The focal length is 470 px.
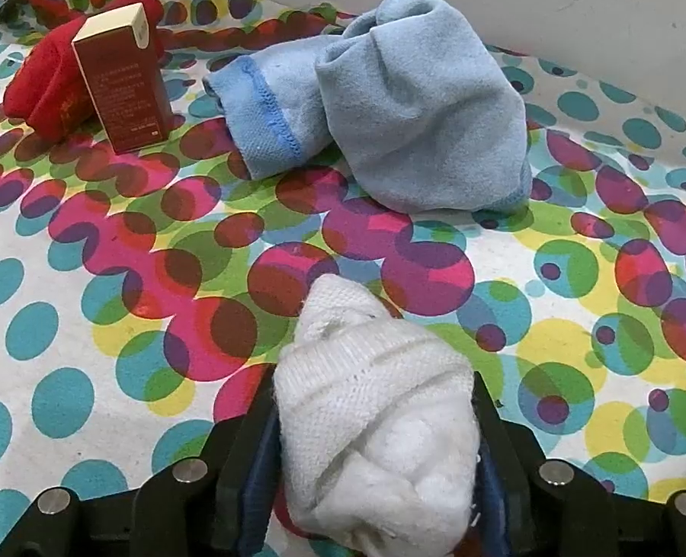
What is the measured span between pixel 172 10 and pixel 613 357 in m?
0.347

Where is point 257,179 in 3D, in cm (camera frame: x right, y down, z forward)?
(-3.5, -3.9, 18.3)

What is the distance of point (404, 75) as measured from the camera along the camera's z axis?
0.125 m

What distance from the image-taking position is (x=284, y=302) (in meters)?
0.148

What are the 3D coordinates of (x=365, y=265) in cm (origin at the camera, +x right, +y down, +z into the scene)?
(0.7, -0.4, 15.6)

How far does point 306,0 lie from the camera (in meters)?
0.264

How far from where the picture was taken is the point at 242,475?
0.079 meters

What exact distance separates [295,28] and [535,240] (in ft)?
0.634

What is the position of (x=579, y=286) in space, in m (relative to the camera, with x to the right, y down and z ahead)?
(0.081, 0.003, 0.147)

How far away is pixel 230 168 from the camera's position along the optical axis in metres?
0.188

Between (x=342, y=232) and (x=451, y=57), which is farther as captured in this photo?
(x=342, y=232)

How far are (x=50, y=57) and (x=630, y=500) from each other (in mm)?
268

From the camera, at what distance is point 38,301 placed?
14.9cm

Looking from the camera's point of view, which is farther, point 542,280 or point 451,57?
point 542,280

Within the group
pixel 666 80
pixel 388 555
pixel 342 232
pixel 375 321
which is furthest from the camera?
pixel 666 80

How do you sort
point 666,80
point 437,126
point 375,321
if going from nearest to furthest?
point 375,321 < point 437,126 < point 666,80

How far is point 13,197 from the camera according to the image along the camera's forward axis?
18.4 cm

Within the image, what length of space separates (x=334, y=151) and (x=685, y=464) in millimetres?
176

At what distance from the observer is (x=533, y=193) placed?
0.177 meters

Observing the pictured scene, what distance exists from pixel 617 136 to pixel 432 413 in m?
0.197

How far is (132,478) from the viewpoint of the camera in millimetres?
113

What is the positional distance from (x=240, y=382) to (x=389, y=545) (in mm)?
67

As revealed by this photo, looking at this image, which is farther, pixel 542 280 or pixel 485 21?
pixel 485 21
